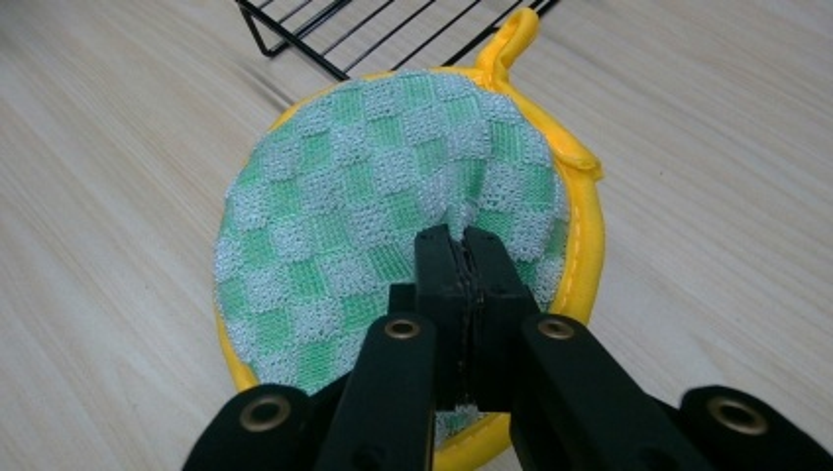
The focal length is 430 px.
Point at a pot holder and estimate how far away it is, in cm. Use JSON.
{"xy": [417, 150], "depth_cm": 12.6}
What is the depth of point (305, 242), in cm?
12.9
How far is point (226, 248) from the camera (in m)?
0.140
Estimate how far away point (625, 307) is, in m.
0.206
